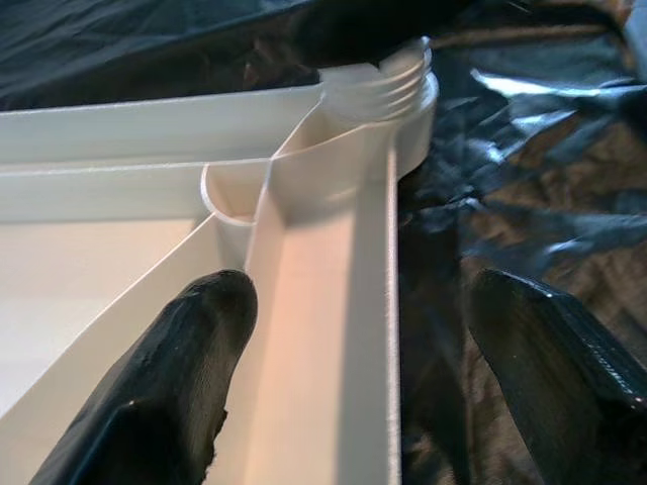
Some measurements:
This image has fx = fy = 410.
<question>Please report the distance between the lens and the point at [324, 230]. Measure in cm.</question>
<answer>21.7 cm</answer>
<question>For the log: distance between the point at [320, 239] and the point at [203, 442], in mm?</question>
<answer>147 mm</answer>
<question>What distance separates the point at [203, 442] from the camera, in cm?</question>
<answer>7.3 cm</answer>
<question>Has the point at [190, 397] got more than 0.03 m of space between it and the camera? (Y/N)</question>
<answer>Y</answer>
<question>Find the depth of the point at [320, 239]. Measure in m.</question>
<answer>0.214 m</answer>
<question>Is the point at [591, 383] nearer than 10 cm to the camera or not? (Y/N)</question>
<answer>Y</answer>
